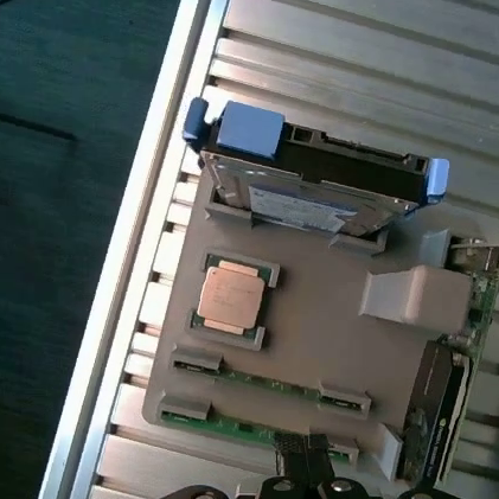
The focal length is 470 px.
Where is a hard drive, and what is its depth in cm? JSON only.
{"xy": [318, 181], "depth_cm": 20.8}
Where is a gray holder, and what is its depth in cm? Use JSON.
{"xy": [318, 334], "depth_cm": 35.2}
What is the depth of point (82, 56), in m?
1.24
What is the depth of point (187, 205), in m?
0.36
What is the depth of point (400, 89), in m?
0.37
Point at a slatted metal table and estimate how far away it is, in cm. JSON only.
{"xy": [435, 61], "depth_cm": 37.4}
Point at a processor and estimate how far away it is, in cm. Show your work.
Location: (231, 296)
Opposite edges: (223, 329), (238, 267)
Size in the image = √((238 - 223)² + (329 - 267)²) = 64 px
Real size ≈ 4.6 cm
Depth = focal length · real size / size in the image = 470 · 4.6 / 64 = 33.8 cm
